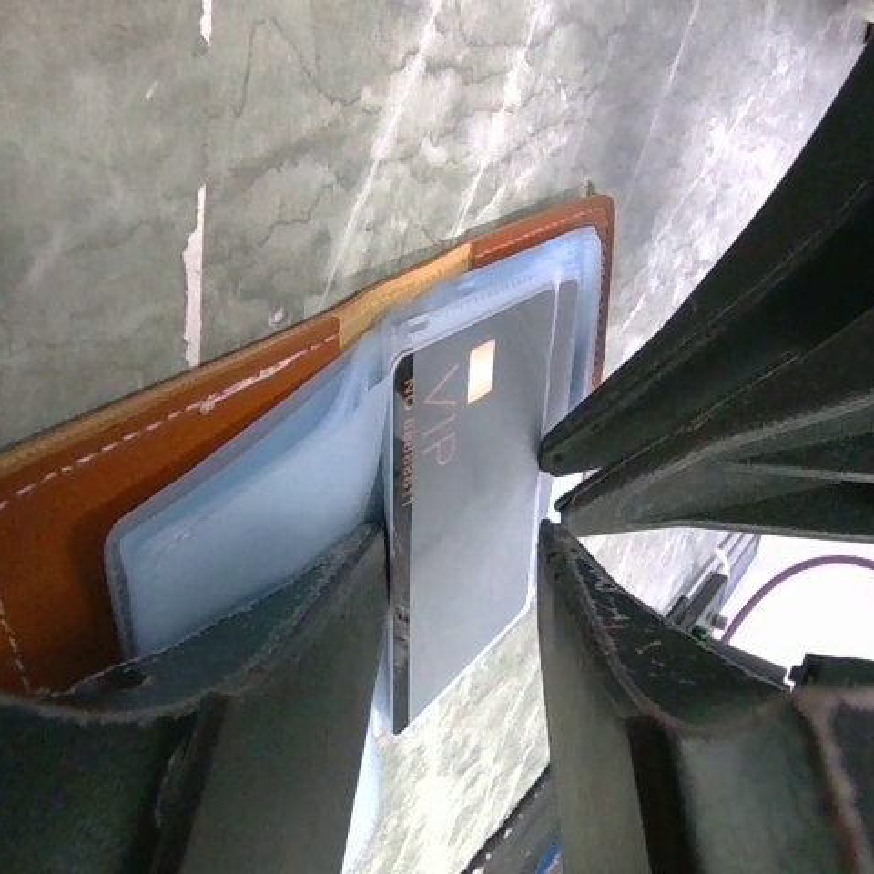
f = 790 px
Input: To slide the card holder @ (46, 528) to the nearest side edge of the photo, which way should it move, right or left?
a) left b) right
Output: a
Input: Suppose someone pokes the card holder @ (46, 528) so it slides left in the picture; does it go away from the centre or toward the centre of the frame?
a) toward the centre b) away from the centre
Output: b
